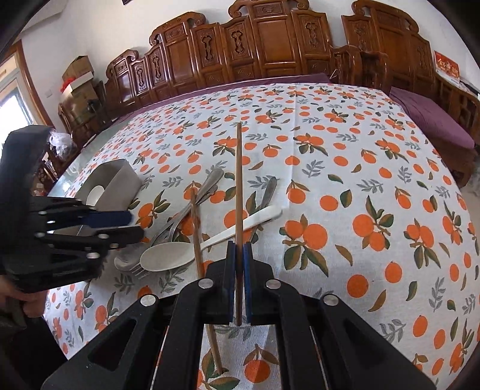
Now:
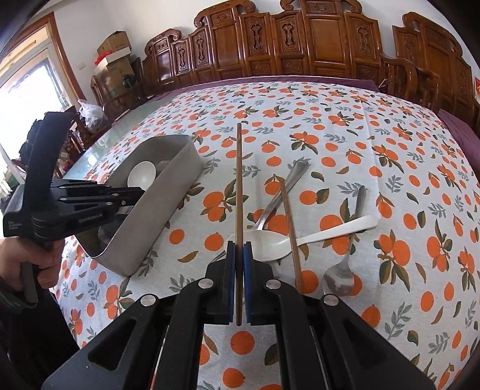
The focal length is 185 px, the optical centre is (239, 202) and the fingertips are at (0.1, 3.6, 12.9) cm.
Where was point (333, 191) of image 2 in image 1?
[242, 187]
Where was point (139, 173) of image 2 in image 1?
[94, 196]
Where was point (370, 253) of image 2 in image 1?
[274, 241]
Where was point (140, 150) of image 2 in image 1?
[95, 176]
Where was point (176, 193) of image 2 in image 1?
[119, 209]
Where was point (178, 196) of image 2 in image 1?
[121, 211]
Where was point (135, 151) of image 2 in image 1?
[89, 177]
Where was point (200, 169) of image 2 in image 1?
[138, 186]
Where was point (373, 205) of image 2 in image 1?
[283, 193]
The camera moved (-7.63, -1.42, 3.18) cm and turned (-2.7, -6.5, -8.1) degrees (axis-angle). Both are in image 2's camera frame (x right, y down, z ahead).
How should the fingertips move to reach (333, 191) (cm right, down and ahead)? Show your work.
Same point in image 1: (242, 187)
Lens distortion: too large to triangulate
Depth by eye ≈ 19.5 cm
Right of the camera ≈ 11.0 cm
Down from the camera ≈ -1.3 cm
Offset = (right, down, depth) - fingertips = (11.0, -1.3, 19.5) - (0.1, 3.6, 12.9) = (10.9, -4.9, 6.6) cm
If I closed now, would that point be between the fingertips? no
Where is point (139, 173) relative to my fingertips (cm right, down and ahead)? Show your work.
Same point in image 1: (94, 196)
Lens distortion: too large to triangulate
Depth by eye ≈ 27.2 cm
Right of the camera ≈ -16.4 cm
Down from the camera ≈ -4.8 cm
Offset = (right, down, depth) - fingertips = (-16.4, -4.8, 27.2) - (0.1, 3.6, 12.9) = (-16.5, -8.4, 14.3) cm
If I closed now, would that point be between the fingertips? no
